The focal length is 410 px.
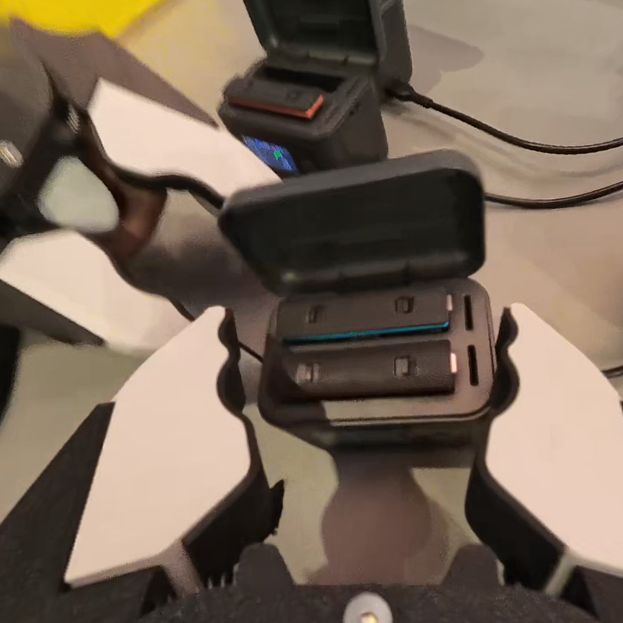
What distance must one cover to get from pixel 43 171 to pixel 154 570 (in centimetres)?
15.2

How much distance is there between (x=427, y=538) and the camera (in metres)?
0.140

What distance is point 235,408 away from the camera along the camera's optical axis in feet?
0.339

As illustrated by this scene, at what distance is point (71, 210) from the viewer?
0.178 metres

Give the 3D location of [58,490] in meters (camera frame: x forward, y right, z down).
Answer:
(0.074, -0.041, 0.030)

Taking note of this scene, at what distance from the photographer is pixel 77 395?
0.238 m

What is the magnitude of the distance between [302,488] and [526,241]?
0.147 meters

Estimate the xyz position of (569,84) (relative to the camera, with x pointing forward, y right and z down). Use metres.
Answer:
(0.211, 0.142, -0.122)

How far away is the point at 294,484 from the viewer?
0.168 m

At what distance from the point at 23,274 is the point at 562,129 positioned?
0.243 m

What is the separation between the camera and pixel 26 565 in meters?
0.063

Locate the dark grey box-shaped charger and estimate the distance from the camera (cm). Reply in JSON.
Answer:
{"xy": [376, 372], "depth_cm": 11.5}

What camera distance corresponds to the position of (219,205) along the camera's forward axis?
0.173 metres

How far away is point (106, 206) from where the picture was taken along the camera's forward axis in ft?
0.609

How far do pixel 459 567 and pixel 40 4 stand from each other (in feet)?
1.658
